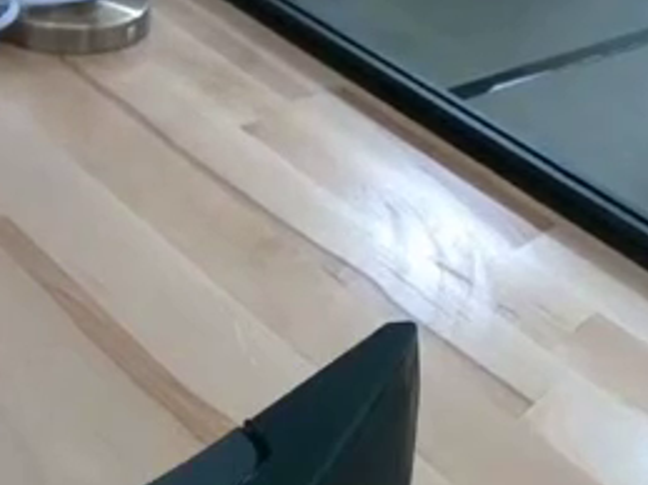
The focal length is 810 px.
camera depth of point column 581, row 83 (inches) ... 102
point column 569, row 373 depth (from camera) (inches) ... 14
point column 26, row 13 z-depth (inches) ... 20
